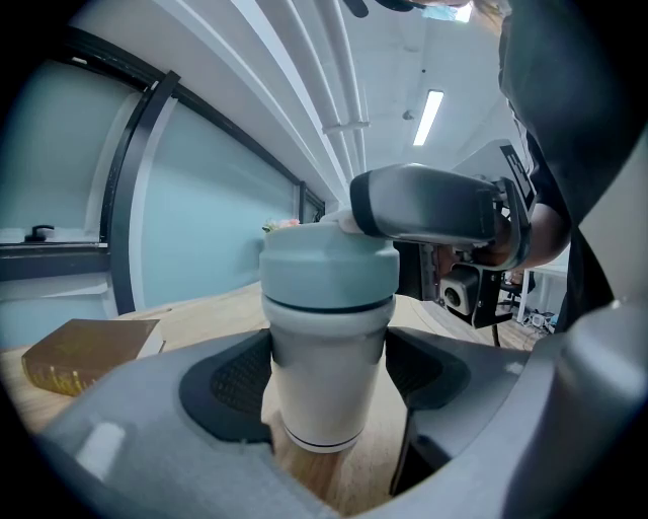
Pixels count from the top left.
How far away does the travel cup at (324, 335) sit from the point where this was shot?
6.4 cm
how far away is the spot at pixel (232, 267) from the camera in this shot
98.3 cm
As seen in the photo, which lies farther from the camera: the spot at pixel (260, 368) or the spot at pixel (414, 295)?
the spot at pixel (414, 295)
